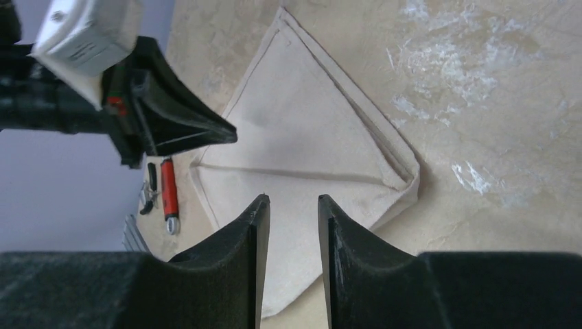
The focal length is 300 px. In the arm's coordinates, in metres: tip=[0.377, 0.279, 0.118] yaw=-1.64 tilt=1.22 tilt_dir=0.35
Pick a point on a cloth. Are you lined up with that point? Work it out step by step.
Cloth: at (320, 145)
Going straight down, the gripper lands at: (395, 202)
Gap right in the picture: about -0.077 m
Gap up in the picture: about 0.054 m
Picture right, in the arm's axes = (cos(yaw), sin(yaw)) = (cos(-1.64), sin(-1.64)) = (-0.069, -0.998)
Picture up, in the arm's axes = (-sin(yaw), cos(yaw)) = (0.998, -0.069)
Move = gap right * picture right + gap up * picture up = -0.077 * (-0.069, -0.998) + 0.054 * (0.998, -0.069) = (0.059, 0.073) m
New position = tip + move = (0.377, 0.279) + (0.059, 0.073) = (0.436, 0.352) m
Length of the move = sqrt(0.059^2 + 0.073^2) = 0.094 m
Lined up (within 0.02 m)? 0.094 >= 0.02, so no
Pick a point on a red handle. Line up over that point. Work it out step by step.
Red handle: at (168, 177)
Going straight down, the gripper lands at: (395, 202)
Gap right in the picture: about -0.424 m
Gap up in the picture: about 0.050 m
Picture right, in the arm's axes = (cos(yaw), sin(yaw)) = (cos(-1.64), sin(-1.64)) = (-0.069, -0.998)
Picture up, in the arm's axes = (-sin(yaw), cos(yaw)) = (0.998, -0.069)
Move = gap right * picture right + gap up * picture up = -0.424 * (-0.069, -0.998) + 0.050 * (0.998, -0.069) = (0.079, 0.420) m
New position = tip + move = (0.377, 0.279) + (0.079, 0.420) = (0.456, 0.699) m
Length of the move = sqrt(0.079^2 + 0.420^2) = 0.427 m
Lined up before the move (within 0.02 m)? 0.427 >= 0.02, so no
